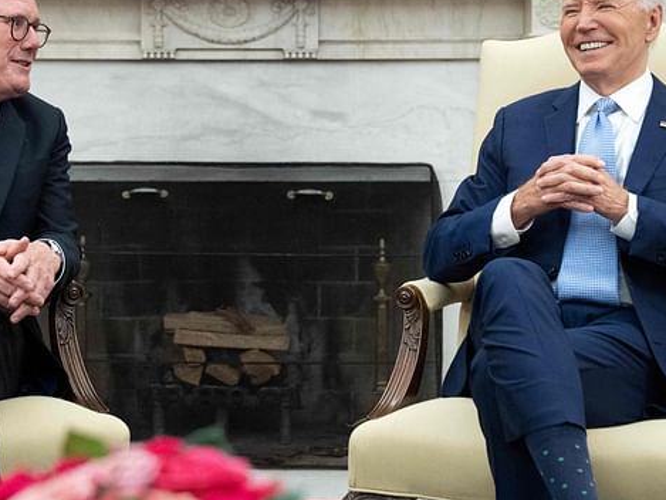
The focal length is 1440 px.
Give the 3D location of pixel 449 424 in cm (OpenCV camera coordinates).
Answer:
(19, 28, 238)

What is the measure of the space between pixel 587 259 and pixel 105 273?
2.14 meters

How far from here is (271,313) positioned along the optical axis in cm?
443

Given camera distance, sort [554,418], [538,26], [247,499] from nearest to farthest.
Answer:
[247,499] < [554,418] < [538,26]

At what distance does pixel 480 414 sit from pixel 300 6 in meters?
2.31

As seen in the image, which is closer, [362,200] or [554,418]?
[554,418]

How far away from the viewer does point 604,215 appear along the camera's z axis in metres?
2.50

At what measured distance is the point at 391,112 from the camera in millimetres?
4495

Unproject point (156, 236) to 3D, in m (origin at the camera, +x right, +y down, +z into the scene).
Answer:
(-0.54, -0.04, 4.38)

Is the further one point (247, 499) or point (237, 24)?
point (237, 24)

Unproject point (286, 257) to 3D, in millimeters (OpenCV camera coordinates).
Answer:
(-143, 24, 4405)

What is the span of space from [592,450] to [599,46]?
2.76ft

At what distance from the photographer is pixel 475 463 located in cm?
234

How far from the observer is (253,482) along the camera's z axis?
0.93m

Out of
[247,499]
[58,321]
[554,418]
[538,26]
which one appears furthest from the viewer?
[538,26]

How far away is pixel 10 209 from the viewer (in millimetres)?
2646

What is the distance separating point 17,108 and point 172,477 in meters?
1.96

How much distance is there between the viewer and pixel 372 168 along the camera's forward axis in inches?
176

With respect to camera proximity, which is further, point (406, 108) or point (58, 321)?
point (406, 108)

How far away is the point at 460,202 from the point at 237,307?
5.67ft

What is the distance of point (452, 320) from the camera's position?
177 inches

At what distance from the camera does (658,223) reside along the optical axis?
245 cm

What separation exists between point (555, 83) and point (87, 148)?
1.88 m
